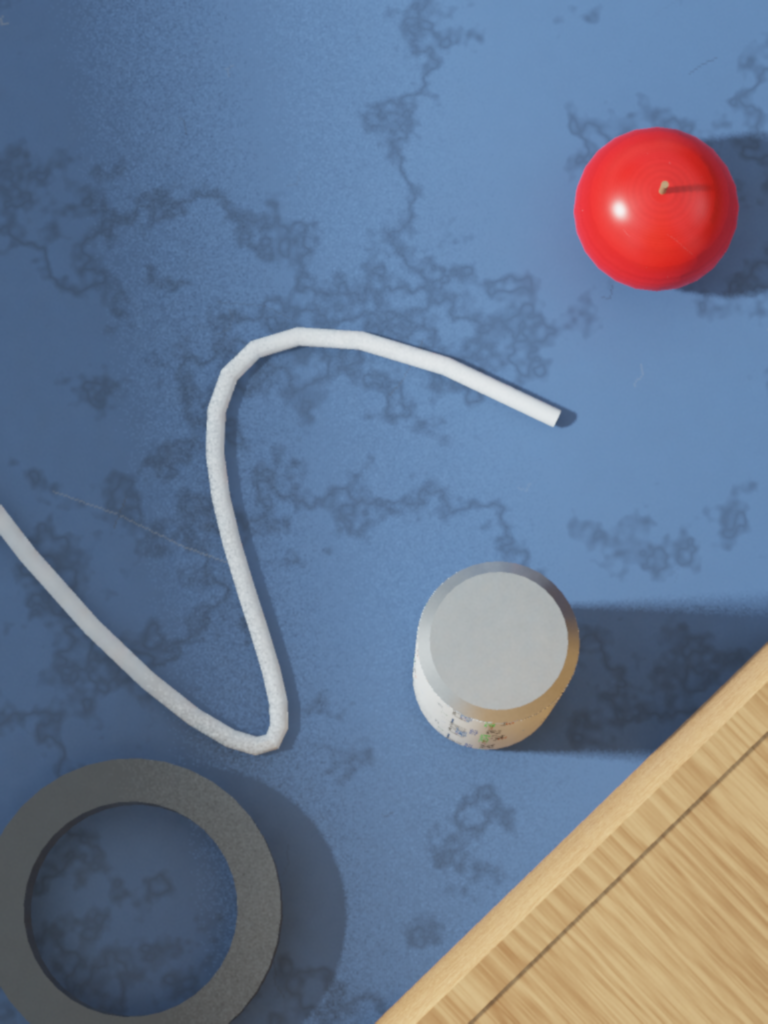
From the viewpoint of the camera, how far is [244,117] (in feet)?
3.976

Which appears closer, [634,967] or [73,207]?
[634,967]

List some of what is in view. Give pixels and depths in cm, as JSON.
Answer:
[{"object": "can", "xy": [494, 654], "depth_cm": 104.9}]

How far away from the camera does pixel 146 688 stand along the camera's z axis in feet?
3.859

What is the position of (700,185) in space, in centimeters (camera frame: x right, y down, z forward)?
(11.3, -11.7, 115.5)

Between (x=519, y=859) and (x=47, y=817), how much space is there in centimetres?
17.1

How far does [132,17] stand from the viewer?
1217 mm

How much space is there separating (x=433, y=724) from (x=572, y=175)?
0.214 metres

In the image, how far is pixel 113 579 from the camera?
1.187 m

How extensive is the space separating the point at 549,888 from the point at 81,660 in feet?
1.764

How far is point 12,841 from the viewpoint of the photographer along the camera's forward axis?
1150mm

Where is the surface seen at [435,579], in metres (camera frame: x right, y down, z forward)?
(0.019, 0.025, 1.187)

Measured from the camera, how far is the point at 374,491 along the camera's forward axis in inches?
46.93

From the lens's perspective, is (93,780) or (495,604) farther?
(93,780)

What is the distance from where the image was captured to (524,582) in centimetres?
105.2

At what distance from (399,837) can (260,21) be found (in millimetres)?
310

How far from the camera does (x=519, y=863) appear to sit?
1.173 m

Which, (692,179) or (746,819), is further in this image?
(692,179)
